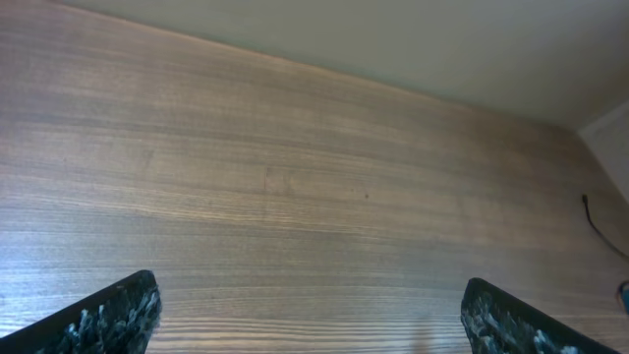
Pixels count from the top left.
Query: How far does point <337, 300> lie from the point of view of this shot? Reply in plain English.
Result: Its depth is about 42.2 cm.
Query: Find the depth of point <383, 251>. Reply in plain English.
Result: 48.8 cm.
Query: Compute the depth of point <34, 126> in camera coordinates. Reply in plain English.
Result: Its depth is about 40.9 cm.
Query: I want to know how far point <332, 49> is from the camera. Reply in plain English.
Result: The depth is 66.6 cm.
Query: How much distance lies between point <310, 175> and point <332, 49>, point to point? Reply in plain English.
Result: Around 30.6 cm, point to point.
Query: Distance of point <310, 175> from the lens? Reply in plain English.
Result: I'd say 51.9 cm.
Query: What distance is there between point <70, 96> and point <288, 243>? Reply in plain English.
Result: Roughly 37.4 cm in a straight line.
